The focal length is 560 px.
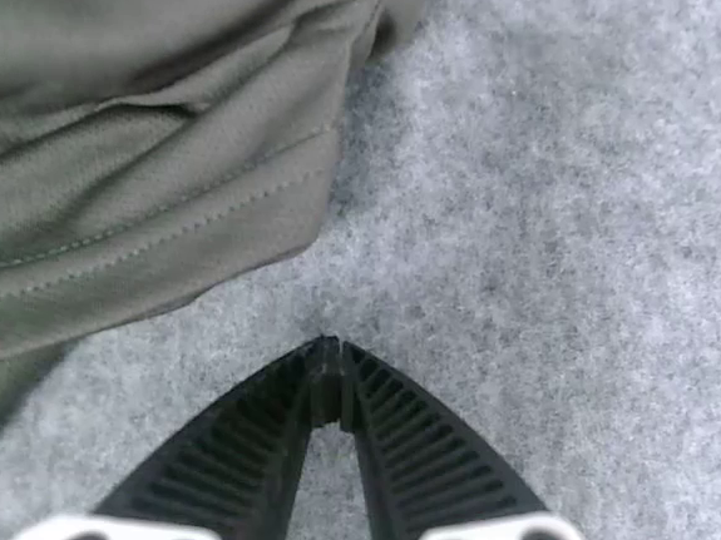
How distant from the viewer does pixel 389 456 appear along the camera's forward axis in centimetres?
9.2

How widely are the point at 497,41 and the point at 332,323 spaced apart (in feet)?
0.274

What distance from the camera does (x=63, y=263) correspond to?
0.111m

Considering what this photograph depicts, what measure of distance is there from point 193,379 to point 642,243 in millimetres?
119

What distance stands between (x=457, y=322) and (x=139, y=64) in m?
0.094

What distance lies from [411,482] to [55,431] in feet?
0.279

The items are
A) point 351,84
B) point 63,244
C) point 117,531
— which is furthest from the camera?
point 351,84

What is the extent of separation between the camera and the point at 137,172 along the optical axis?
0.116 m

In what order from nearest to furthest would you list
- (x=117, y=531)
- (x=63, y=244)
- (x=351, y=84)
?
(x=117, y=531) < (x=63, y=244) < (x=351, y=84)

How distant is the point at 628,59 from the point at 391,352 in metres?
0.101

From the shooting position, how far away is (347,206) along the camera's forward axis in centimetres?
13.8

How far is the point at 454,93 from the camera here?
14.2cm

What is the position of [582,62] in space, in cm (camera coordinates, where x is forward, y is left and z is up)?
(14.8, -5.9, 5.5)

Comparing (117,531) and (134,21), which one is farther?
(134,21)

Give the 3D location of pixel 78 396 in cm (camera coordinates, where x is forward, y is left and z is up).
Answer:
(12.8, 6.2, -2.8)

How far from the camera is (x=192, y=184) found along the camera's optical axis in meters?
0.117

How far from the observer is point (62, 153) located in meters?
0.118

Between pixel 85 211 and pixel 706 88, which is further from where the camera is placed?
pixel 706 88

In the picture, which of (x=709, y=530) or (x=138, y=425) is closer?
(x=138, y=425)

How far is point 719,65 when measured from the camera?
154mm

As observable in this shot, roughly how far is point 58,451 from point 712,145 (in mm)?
181

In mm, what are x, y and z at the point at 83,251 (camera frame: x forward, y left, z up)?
(113, 54, 4)

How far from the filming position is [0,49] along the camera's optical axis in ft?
0.385
